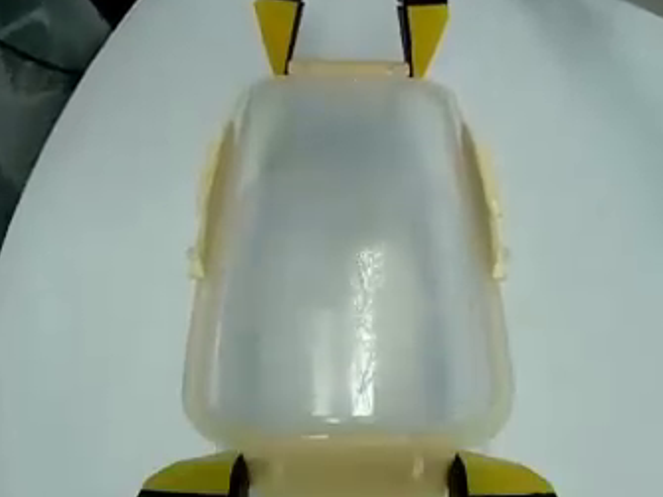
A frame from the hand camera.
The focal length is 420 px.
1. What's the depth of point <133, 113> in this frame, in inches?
12.3 in
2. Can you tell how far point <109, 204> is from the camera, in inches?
10.5 in
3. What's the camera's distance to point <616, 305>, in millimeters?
243 mm
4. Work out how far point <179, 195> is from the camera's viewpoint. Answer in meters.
0.273 m
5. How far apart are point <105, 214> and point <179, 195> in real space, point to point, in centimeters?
5.6 cm
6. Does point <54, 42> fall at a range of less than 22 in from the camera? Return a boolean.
True
